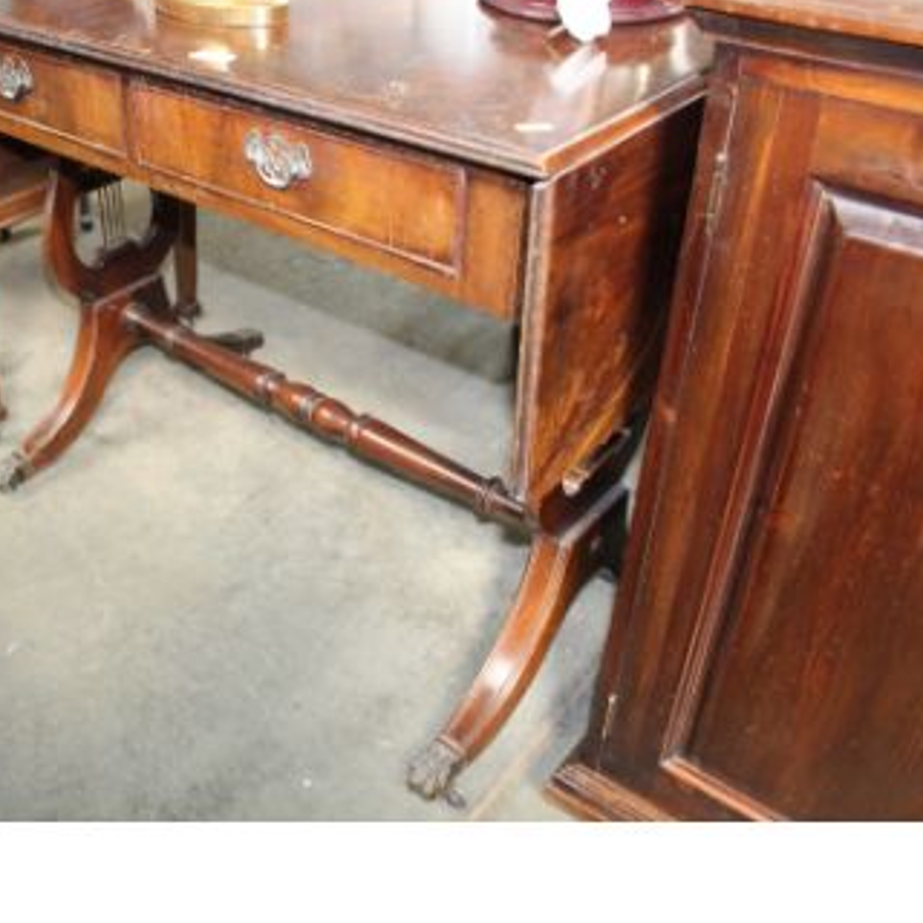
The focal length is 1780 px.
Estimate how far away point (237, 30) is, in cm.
200.3
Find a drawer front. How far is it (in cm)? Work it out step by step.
Pixel: (304, 174)
Endpoints: (134, 116), (460, 226)
Apparent size = √((460 − 134)² + (226 − 116)²) = 344 px
True size ≈ 36.1 cm
Distance from the camera = focal length × true size / apparent size = 1780 × 36.1 / 344 = 186.8 cm
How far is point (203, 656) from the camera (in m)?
2.31
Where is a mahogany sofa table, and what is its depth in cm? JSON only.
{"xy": [361, 188], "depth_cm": 183.3}
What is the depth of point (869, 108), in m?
1.46
